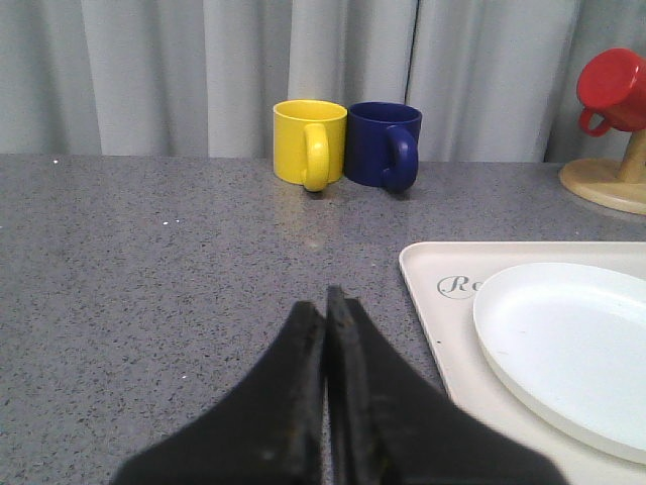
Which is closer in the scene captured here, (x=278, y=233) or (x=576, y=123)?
(x=278, y=233)

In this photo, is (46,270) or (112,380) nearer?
(112,380)

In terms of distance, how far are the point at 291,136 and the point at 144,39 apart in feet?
0.720

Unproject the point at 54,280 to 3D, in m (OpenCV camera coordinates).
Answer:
(-0.218, 0.049, 0.404)

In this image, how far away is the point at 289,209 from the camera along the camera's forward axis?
1.757 ft

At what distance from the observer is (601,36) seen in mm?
630

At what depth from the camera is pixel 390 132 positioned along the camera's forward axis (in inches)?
21.63

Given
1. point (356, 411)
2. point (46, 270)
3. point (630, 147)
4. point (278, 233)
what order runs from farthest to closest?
point (630, 147), point (278, 233), point (46, 270), point (356, 411)

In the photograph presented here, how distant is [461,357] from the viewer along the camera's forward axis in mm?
342

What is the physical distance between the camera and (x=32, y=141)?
655 mm

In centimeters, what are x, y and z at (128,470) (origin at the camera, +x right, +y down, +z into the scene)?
(-2.2, 2.8, 5.6)

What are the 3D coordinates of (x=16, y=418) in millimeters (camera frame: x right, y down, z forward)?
(-176, 114, 285)

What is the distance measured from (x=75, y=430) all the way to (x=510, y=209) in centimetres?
46.2

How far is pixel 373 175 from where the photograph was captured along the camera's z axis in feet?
1.922

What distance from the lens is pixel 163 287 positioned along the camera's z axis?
0.401m

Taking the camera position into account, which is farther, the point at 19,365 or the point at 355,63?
the point at 355,63

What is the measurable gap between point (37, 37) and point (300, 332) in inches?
26.37

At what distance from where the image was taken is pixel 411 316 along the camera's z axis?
37.9cm

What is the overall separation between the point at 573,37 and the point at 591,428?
0.521m

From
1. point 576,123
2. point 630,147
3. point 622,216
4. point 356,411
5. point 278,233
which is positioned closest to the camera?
point 356,411

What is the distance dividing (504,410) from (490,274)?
15.2 cm

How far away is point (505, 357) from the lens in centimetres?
34.2

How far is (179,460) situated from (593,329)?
1.258 feet
